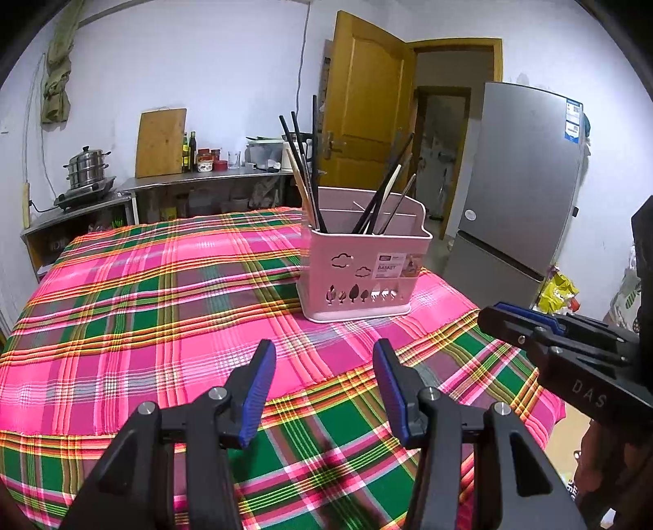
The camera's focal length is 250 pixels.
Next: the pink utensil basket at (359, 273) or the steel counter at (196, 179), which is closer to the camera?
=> the pink utensil basket
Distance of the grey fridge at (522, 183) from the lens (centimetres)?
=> about 71.5 cm
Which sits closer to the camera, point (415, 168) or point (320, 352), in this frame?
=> point (320, 352)
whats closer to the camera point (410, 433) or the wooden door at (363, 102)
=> point (410, 433)
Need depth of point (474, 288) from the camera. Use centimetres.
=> about 102.7 cm
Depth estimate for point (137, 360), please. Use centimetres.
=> about 19.9 cm
